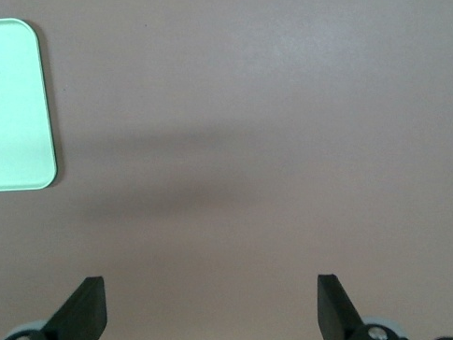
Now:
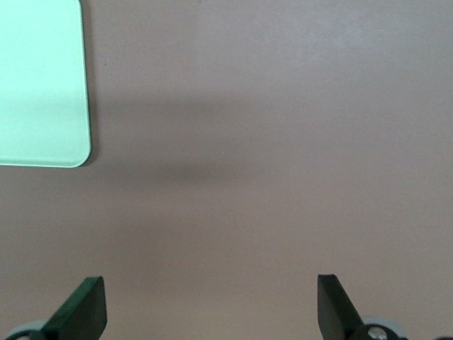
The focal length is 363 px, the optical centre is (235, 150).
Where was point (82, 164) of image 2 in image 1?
[49, 185]
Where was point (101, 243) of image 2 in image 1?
[74, 260]
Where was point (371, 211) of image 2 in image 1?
[325, 204]
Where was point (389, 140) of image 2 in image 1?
[333, 136]
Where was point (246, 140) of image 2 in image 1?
[201, 148]
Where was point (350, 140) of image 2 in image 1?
[297, 139]
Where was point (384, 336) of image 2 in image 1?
on the gripper
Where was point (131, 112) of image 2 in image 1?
[91, 132]
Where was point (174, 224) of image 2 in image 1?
[142, 235]
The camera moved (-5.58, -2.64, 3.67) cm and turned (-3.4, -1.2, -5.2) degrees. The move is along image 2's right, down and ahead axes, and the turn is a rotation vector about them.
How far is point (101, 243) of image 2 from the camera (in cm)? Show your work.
Same point in image 1: (74, 260)
Lens distortion: small
Corrected for the turn = (74, 260) rotated by (3.4, 1.2, 5.2) degrees = (77, 222)
Parallax in x = 77 − 101 = -24 px
Pixels from centre = 77 − 235 = -158 px
Depth = (focal length × move right − pixels from centre × move ahead) ÷ parallax = (363 × (-5.58) − (-158) × 3.67) ÷ (-24) = (-2025.54 − (-579.86)) ÷ (-24) = -1445.68 ÷ (-24) = 60.2 cm
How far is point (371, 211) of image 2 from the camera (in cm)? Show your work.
Same point in image 1: (325, 204)
Lens distortion: small
Corrected for the turn = (325, 204) rotated by (3.4, 1.2, 5.2) degrees = (328, 191)
Parallax in x = 328 − 371 = -43 px
Pixels from centre = 328 − 235 = 93 px
Depth = (focal length × move right − pixels from centre × move ahead) ÷ parallax = (363 × (-5.58) − 93 × 3.67) ÷ (-43) = (-2025.54 − 341.31) ÷ (-43) = -2366.85 ÷ (-43) = 55.0 cm
